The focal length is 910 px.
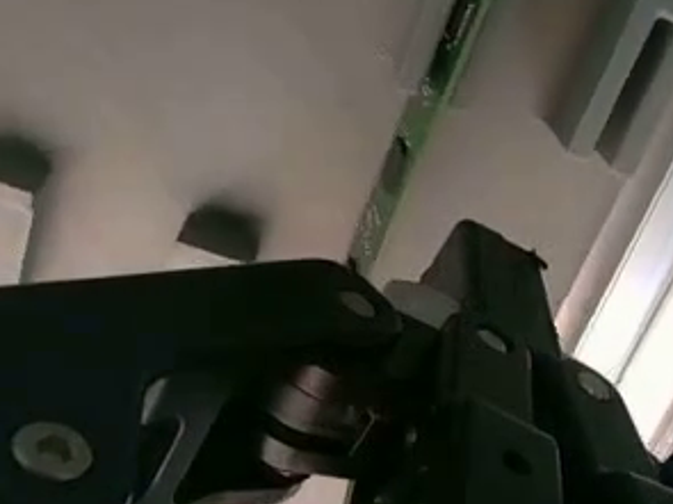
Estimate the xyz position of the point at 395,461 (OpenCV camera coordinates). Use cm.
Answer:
(0.7, 2.6, 11.1)

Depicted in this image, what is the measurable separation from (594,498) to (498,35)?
0.378ft

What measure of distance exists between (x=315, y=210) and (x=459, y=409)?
0.11 metres

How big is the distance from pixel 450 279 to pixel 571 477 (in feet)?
0.16

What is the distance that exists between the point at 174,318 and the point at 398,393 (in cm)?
3.3

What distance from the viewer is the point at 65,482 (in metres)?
0.07

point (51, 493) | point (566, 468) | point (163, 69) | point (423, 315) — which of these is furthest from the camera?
point (163, 69)

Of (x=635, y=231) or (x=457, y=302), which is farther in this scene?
(x=635, y=231)

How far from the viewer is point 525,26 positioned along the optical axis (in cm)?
19.0

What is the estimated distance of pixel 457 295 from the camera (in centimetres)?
14.2

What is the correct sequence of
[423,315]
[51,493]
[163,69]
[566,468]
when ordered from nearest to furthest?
[51,493] < [566,468] < [423,315] < [163,69]

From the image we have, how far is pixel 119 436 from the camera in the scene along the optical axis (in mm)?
81

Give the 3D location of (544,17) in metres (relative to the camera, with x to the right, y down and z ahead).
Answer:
(0.043, -0.049, 0.189)

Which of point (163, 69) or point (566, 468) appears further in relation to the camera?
point (163, 69)

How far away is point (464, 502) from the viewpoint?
0.269 feet

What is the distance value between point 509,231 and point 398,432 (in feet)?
0.34

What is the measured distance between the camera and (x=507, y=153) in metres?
0.20

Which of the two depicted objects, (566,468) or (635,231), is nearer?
(566,468)

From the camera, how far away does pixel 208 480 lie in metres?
0.11

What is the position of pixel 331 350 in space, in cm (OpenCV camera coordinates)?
(0.0, 1.2, 11.2)

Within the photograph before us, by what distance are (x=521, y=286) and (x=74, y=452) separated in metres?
0.09

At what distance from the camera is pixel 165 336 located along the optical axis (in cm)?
9.8

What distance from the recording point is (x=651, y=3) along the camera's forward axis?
0.538 feet
